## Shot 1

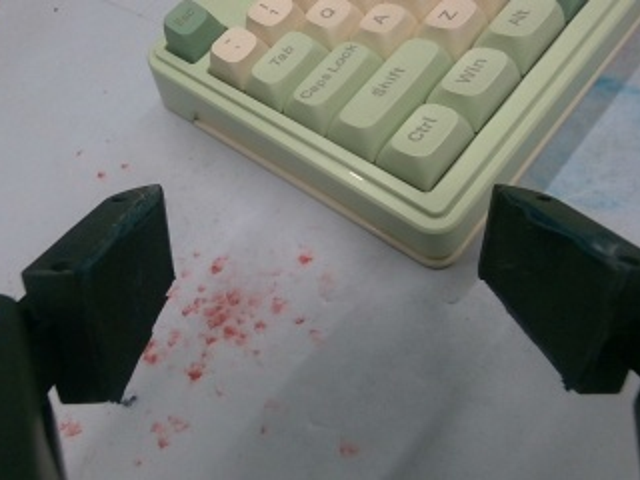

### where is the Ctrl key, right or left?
right

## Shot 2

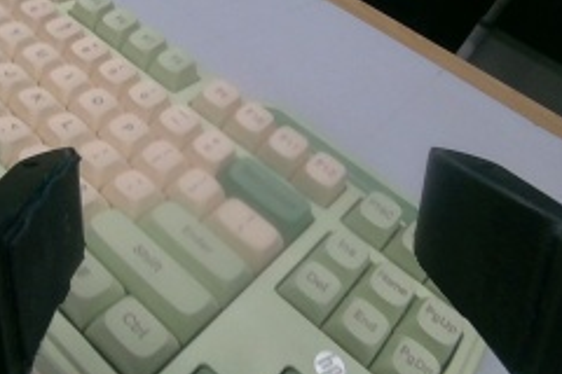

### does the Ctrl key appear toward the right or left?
left

